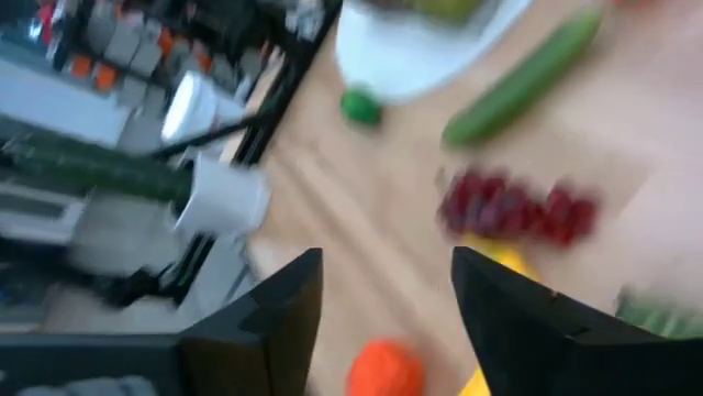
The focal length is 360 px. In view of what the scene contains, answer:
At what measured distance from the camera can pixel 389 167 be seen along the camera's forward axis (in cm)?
45.7

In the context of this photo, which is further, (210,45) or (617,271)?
(210,45)

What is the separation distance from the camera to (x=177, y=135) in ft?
7.117

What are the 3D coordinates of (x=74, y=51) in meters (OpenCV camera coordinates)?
(-1.601, -0.856, 2.015)

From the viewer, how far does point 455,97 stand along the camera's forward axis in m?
0.409

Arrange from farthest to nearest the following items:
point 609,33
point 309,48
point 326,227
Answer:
1. point 309,48
2. point 326,227
3. point 609,33

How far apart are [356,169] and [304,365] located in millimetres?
427

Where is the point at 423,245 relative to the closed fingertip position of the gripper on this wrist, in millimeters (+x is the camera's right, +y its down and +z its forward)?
(67, 31, 281)

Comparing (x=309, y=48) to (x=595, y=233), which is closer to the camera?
(x=595, y=233)

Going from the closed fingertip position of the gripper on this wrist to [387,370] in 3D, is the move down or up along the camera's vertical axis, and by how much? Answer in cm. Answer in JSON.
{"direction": "down", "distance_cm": 13.1}

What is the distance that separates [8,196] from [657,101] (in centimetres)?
674.8

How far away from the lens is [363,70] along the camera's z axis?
1.768 feet

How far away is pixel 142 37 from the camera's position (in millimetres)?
2209

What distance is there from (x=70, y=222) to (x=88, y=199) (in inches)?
16.62

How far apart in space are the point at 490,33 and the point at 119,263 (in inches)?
195.22

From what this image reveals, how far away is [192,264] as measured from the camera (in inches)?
31.05

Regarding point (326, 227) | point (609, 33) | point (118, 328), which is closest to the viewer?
point (609, 33)

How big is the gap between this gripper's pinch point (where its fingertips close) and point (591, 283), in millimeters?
241

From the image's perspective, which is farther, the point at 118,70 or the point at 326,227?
the point at 118,70

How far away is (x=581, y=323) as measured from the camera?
0.061 metres

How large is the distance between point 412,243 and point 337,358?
6.80 inches

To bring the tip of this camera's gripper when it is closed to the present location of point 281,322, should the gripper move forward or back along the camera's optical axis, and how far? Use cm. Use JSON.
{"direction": "back", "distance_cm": 4.4}

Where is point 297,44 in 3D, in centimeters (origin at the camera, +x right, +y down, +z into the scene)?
(-10.2, -28.4, 64.6)

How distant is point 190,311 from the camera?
272.3 centimetres

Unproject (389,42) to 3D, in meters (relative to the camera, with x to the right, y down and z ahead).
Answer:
(0.053, -0.228, 0.511)

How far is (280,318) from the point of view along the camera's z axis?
6.4cm
